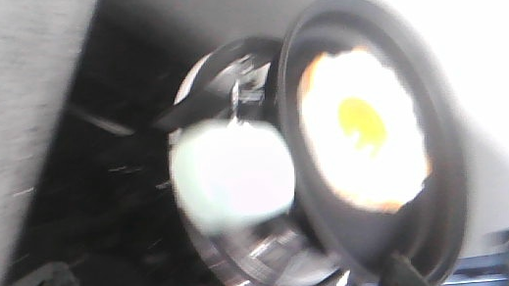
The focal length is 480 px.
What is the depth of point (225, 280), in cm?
26.9
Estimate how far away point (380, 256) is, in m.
0.263
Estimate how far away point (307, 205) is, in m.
0.218
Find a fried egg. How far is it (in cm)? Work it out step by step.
Location: (362, 133)
Edges: (336, 55), (390, 212)
Apparent size = √((390 - 336)² + (212 - 55)²) = 166 px
Real size ≈ 9.7 cm
Distance from the camera = focal length · real size / apparent size = 480 · 9.7 / 166 = 28.0 cm
